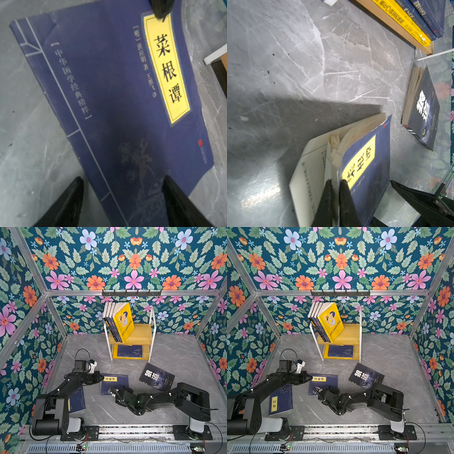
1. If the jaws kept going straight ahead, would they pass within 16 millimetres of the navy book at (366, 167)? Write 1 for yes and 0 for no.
0
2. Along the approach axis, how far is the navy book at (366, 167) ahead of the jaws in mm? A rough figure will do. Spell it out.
thirty-nine millimetres
